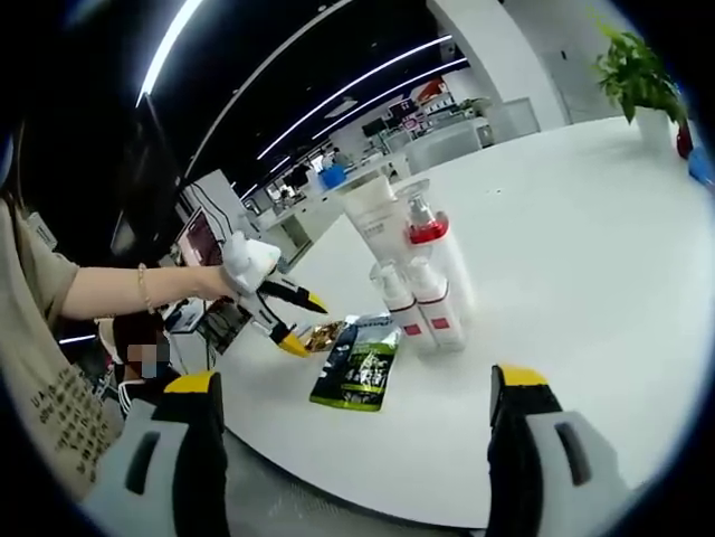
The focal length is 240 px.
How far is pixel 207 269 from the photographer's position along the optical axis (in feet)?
1.02

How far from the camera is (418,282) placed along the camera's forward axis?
0.632 feet

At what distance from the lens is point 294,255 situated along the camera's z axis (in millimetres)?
3882

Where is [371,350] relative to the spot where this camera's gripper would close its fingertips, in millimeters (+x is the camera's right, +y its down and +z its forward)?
(10, 54, 167)

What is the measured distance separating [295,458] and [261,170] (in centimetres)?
570.0

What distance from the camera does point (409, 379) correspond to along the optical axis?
23.1cm

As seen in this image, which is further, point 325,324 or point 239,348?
point 239,348

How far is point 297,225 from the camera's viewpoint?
3.75m

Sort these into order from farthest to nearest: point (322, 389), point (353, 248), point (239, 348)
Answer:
point (353, 248) > point (239, 348) > point (322, 389)

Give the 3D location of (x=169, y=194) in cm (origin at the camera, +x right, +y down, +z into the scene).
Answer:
(-51.1, -20.2, 47.1)

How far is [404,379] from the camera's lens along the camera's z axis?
0.769 ft

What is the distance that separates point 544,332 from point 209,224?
2.616ft

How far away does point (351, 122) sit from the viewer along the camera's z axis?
4.72m

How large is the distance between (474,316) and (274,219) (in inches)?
145.86

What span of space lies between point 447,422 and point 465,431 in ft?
0.07

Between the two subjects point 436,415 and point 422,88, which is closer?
point 436,415

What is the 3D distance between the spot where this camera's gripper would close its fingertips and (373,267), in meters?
0.10

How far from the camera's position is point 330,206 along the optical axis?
2799 millimetres

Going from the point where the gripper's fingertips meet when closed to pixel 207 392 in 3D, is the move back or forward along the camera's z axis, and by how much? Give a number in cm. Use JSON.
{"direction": "back", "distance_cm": 5.2}

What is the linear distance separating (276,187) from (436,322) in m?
5.57

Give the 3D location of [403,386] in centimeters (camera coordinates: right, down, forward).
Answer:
(5.2, 12.8, 22.8)

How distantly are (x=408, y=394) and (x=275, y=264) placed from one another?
0.24 m

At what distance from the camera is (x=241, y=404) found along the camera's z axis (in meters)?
0.33

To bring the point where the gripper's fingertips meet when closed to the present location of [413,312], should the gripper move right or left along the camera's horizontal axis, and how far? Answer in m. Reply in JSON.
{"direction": "right", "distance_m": 0.043}

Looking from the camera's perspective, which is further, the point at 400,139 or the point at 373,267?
the point at 400,139

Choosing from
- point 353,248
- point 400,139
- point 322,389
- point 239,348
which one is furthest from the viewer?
point 400,139

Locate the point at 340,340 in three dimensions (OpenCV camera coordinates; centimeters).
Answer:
(-2.4, 11.2, 34.9)
